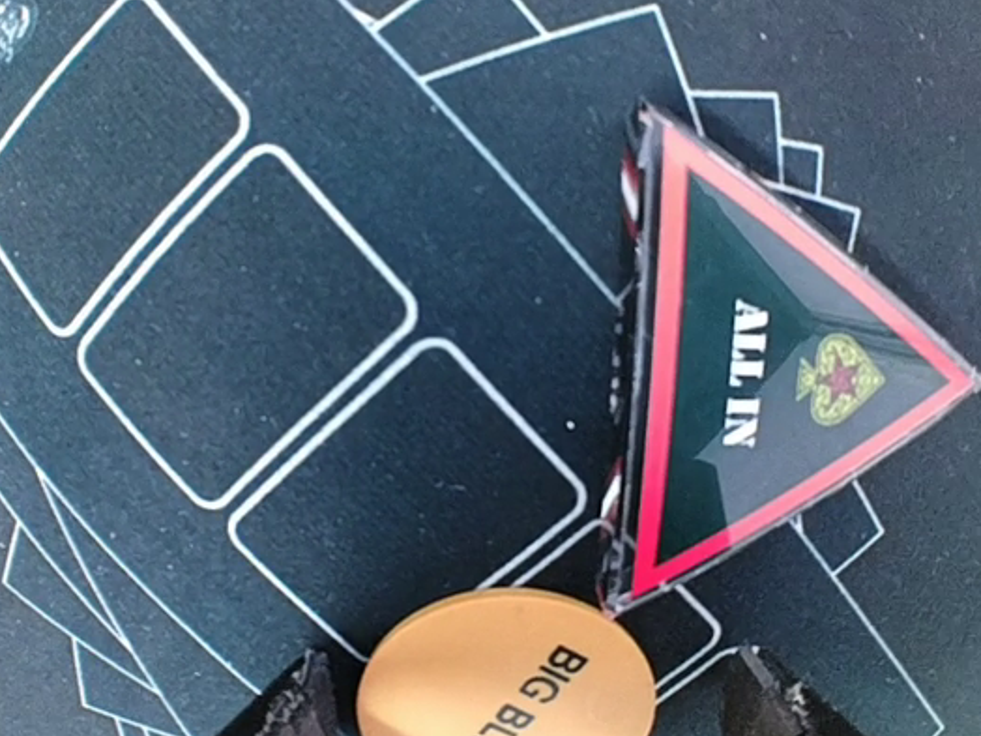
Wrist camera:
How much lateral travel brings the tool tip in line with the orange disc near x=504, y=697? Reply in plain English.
Probably 0.005 m left.

